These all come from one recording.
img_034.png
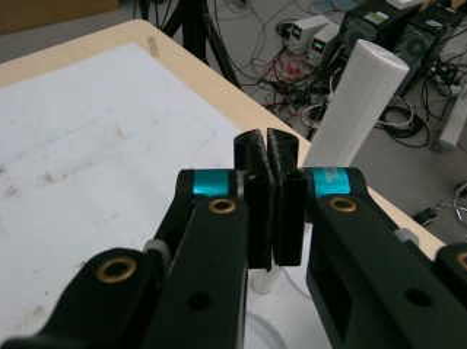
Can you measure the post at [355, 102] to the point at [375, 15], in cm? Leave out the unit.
142
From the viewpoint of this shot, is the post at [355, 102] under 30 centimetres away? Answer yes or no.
yes
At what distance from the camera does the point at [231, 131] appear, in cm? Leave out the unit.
43
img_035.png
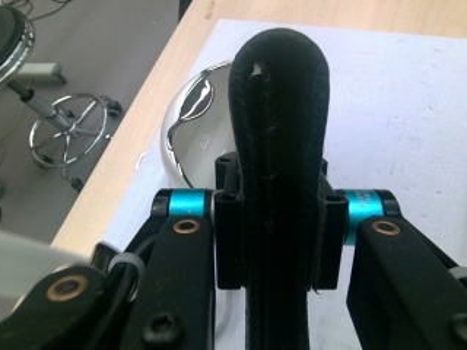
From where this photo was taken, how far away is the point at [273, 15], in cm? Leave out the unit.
44
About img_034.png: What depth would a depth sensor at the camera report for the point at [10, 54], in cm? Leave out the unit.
149
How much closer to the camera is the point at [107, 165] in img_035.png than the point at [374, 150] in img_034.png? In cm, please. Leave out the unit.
94
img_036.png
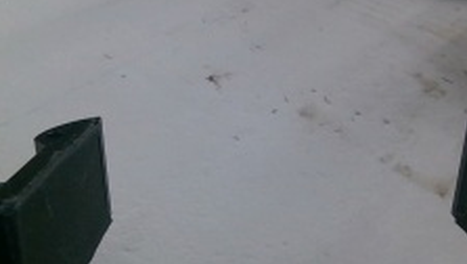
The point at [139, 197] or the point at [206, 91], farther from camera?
point at [206, 91]
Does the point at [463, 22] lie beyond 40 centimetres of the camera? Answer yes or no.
no
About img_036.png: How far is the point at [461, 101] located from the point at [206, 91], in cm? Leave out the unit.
13
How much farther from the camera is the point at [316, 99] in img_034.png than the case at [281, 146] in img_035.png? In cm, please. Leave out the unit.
139
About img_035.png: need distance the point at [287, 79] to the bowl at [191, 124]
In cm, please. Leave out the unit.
17
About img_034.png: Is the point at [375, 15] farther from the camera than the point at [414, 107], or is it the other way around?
point at [414, 107]
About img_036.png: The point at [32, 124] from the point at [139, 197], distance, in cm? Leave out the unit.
6
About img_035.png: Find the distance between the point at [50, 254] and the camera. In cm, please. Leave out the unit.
12
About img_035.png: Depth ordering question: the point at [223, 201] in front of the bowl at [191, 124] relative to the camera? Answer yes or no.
yes
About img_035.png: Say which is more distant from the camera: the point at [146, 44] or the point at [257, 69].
point at [146, 44]
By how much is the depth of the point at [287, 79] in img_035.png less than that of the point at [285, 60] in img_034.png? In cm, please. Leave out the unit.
159
